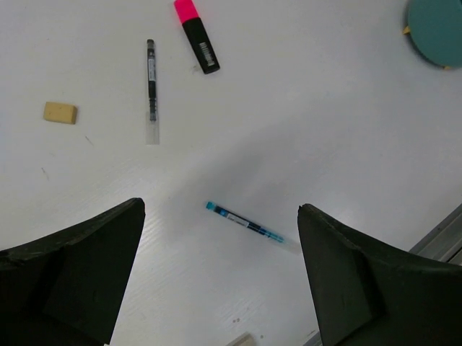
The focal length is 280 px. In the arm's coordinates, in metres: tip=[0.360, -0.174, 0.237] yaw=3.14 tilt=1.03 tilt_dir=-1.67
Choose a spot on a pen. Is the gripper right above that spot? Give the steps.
Pen: pixel (151, 47)
Going straight down, the gripper lands at: (199, 212)
Error right in the picture ≈ -0.068 m
Error up in the picture ≈ 0.216 m
Picture right, in the arm's axes = (cos(yaw), sin(yaw)) = (cos(3.14), sin(3.14)) = (-1.000, 0.002)
Picture up, in the arm's axes = (-sin(yaw), cos(yaw)) = (-0.002, -1.000)
Move = error right × picture right + error up × picture up = -0.068 × (-1.000, 0.002) + 0.216 × (-0.002, -1.000) = (0.068, -0.216) m
New position = tip + move = (0.360, -0.174) + (0.068, -0.216) = (0.428, -0.390) m
Length of the move = √(0.068² + (-0.216)²) = 0.226 m
Lined up (within 0.02 m)? 0.226 ≥ 0.02, so no
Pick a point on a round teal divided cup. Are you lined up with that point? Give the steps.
Round teal divided cup: pixel (434, 19)
Going straight down, the gripper lands at: (199, 212)
Error right in the picture ≈ 0.310 m
Error up in the picture ≈ 0.263 m
Picture right, in the arm's axes = (cos(yaw), sin(yaw)) = (cos(3.14), sin(3.14)) = (-1.000, 0.002)
Picture up, in the arm's axes = (-sin(yaw), cos(yaw)) = (-0.002, -1.000)
Move = error right × picture right + error up × picture up = 0.310 × (-1.000, 0.002) + 0.263 × (-0.002, -1.000) = (-0.311, -0.262) m
New position = tip + move = (0.360, -0.174) + (-0.311, -0.262) = (0.049, -0.436) m
Length of the move = √((-0.311)² + (-0.262)²) = 0.407 m
Lined up (within 0.02 m)? 0.407 ≥ 0.02, so no
